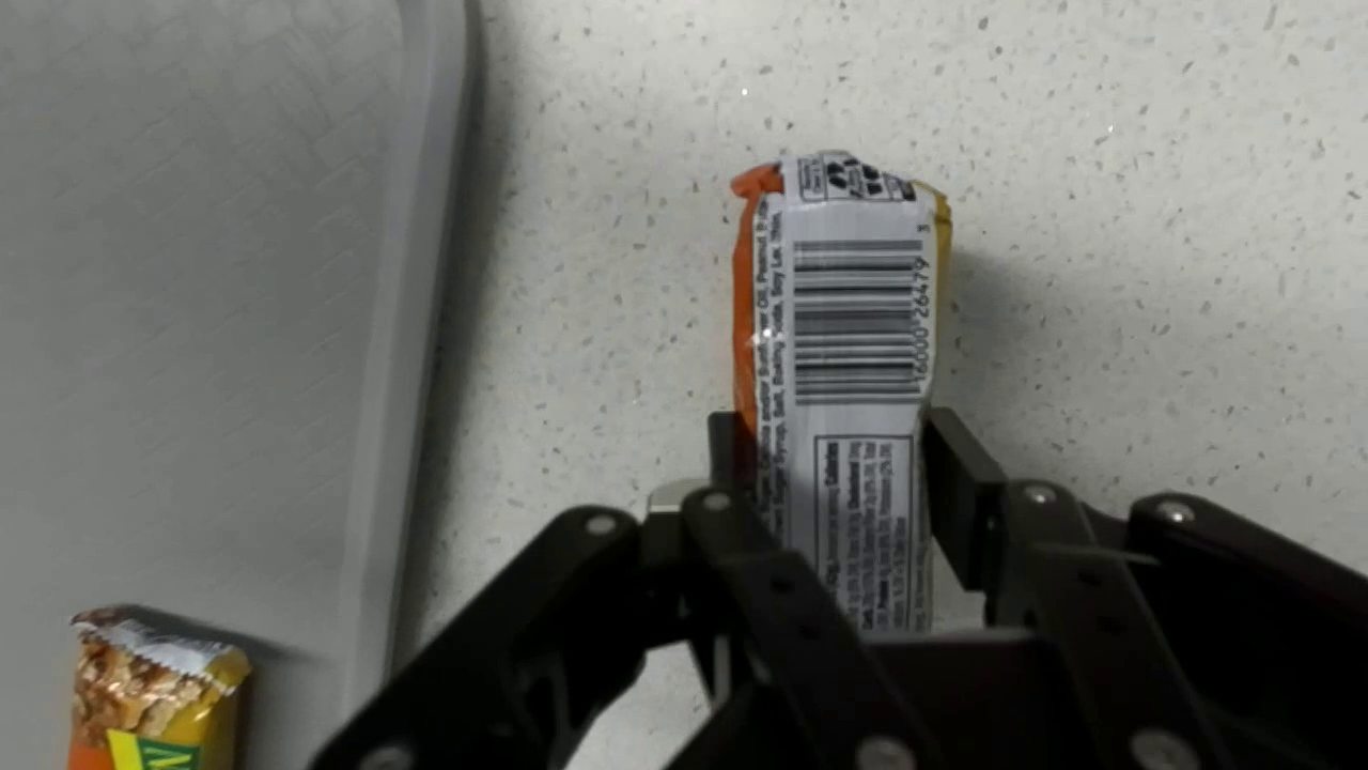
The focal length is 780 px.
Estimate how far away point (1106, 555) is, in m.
0.10
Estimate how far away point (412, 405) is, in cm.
20.4
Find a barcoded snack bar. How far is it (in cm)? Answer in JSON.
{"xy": [842, 242], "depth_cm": 15.1}
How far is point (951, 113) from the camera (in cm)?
20.8
